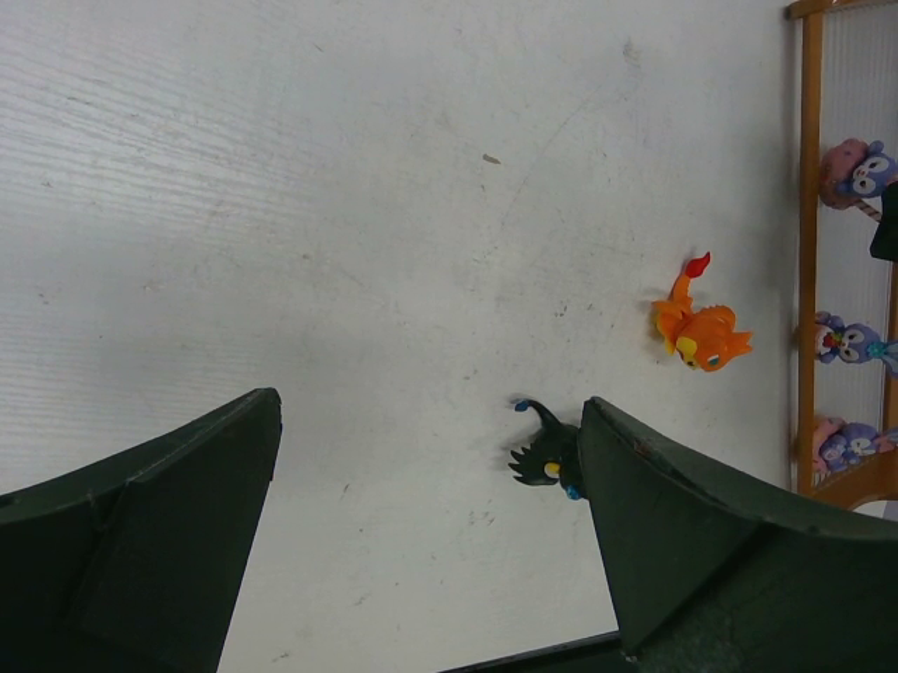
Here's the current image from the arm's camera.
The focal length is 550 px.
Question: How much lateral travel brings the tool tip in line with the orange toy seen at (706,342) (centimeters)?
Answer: Just about 18.2cm to the right.

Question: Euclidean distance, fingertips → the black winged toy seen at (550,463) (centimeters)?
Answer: I'd put it at 22.8cm.

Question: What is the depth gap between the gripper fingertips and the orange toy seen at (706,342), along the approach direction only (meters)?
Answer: 0.160m forward.

